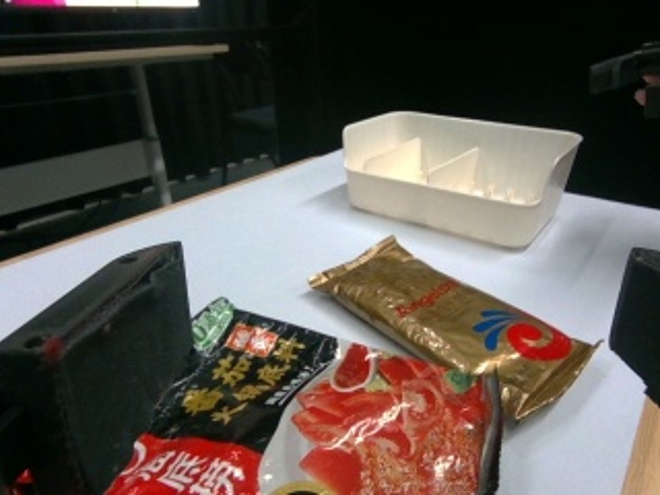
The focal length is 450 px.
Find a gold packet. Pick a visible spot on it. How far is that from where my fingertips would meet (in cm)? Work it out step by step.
Where the fingertips would meet: at (397, 277), depth ≈ 11.4 cm
Gold packet: at (448, 322), depth ≈ 30.3 cm
Forward = object depth - fingertip depth = 30.3 - 11.4 = 18.9 cm
Right of the fingertips ≈ 5.1 cm
Down from the fingertips ≈ 4.3 cm
Straight-line distance = sqrt(forward^2 + right^2 + down^2) = sqrt(18.9^2 + 5.1^2 + 4.3^2) = 20.0 cm
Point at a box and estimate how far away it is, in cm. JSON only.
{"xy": [463, 176], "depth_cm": 53.2}
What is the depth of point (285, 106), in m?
1.657
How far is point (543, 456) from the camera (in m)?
0.237
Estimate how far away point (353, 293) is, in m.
0.339
